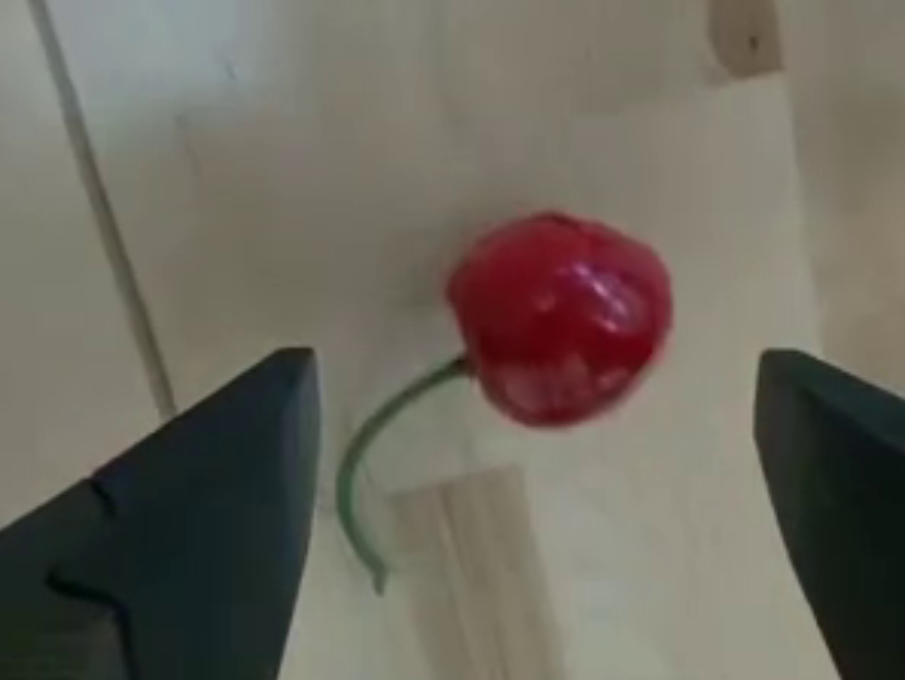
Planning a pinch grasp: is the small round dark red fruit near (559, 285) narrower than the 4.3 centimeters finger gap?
Yep.

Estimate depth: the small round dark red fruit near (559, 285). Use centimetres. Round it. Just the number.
12

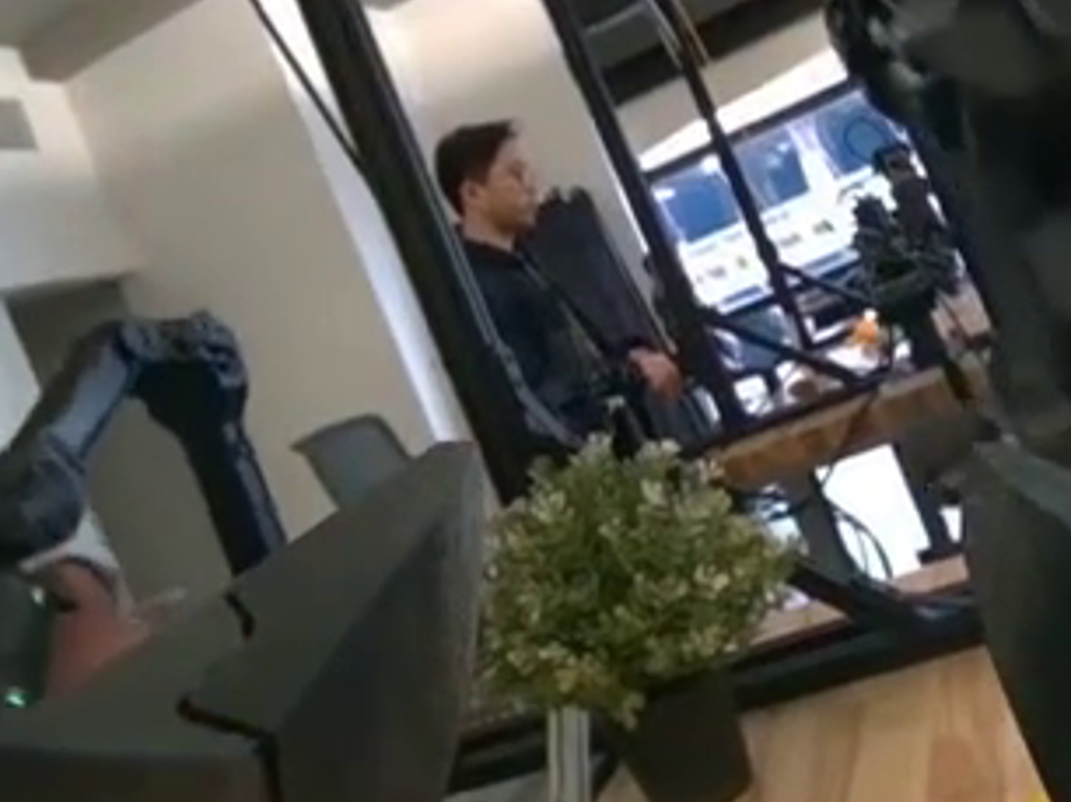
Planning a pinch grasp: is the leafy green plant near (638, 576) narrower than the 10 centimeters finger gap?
Nope.

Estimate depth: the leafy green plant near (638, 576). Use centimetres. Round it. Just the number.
63

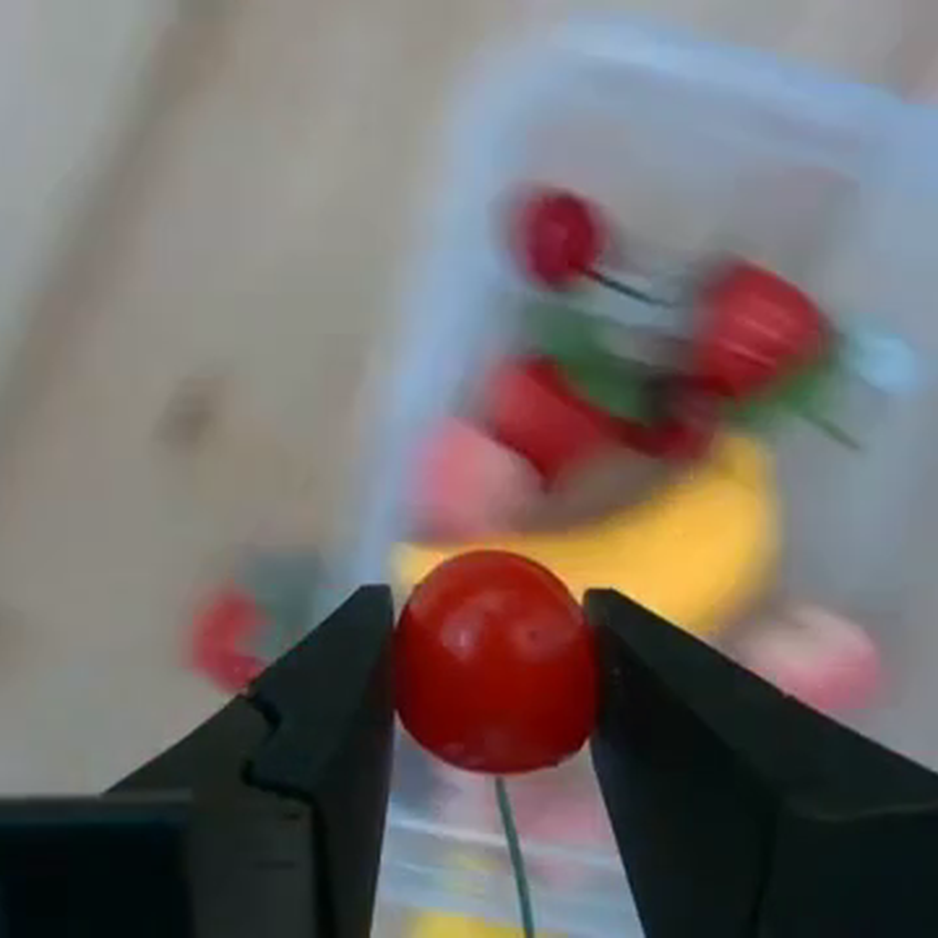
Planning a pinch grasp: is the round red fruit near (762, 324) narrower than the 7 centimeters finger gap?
Yep.

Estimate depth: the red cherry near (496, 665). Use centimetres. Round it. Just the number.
9

